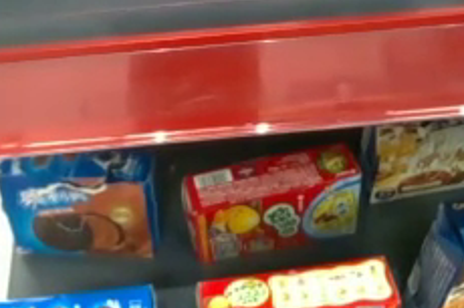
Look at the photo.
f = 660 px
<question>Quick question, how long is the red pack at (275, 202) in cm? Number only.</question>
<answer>14.9</answer>
